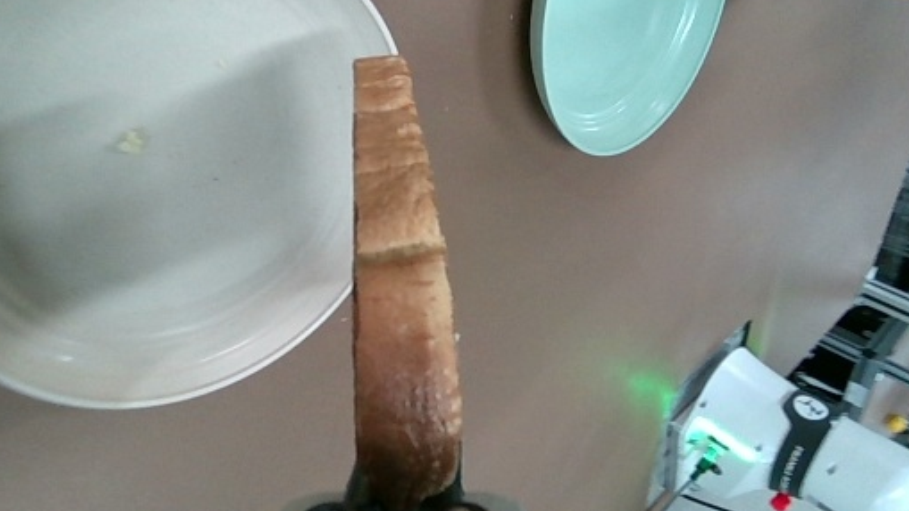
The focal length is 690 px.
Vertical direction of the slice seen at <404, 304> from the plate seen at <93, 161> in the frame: down
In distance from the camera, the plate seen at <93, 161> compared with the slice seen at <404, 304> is farther.
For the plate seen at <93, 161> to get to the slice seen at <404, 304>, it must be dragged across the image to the right.
